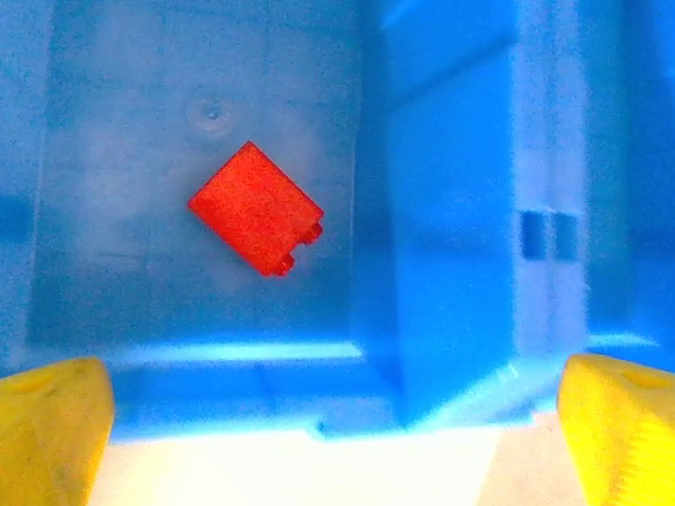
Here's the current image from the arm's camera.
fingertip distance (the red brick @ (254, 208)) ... 9.7 cm
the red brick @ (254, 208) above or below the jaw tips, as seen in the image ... above
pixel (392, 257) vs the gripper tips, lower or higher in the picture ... higher
